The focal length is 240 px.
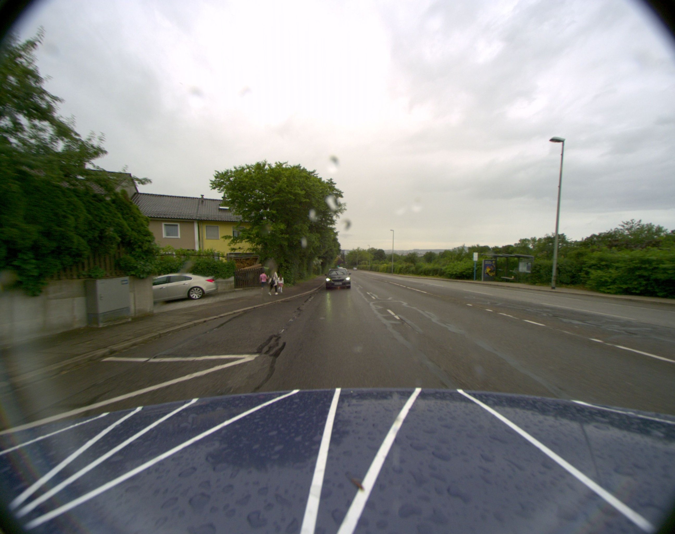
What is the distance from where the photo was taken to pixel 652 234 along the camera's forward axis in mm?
60199

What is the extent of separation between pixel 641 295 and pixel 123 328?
22757 mm

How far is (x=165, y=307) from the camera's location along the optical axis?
11225 millimetres

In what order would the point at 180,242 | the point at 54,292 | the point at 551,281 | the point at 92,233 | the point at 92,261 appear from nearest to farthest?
the point at 54,292 → the point at 92,233 → the point at 92,261 → the point at 551,281 → the point at 180,242

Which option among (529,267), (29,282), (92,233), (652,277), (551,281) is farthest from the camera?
(529,267)

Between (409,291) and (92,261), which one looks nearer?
(92,261)

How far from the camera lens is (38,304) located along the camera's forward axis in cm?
506

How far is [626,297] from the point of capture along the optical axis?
42.6 ft

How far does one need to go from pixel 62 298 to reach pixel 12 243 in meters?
1.65

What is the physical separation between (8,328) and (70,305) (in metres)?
1.03

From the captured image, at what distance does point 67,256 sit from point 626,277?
23086mm

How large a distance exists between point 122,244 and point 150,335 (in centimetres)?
279

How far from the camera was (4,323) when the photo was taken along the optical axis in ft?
15.0

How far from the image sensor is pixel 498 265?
25.4 meters

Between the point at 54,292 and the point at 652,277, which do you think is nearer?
the point at 54,292

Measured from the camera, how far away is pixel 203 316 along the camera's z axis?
8.31m

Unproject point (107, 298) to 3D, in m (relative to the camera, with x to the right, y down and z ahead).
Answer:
(-5.89, 0.72, 6.04)

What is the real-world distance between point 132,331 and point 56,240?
8.51 ft

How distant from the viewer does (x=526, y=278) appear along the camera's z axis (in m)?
21.7

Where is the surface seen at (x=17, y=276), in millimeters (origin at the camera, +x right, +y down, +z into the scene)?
(-6203, 130, 4578)

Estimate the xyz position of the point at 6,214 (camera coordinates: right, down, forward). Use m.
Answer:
(-5.95, -0.98, 4.25)

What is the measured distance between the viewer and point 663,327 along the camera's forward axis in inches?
251

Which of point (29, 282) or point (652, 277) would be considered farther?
point (652, 277)
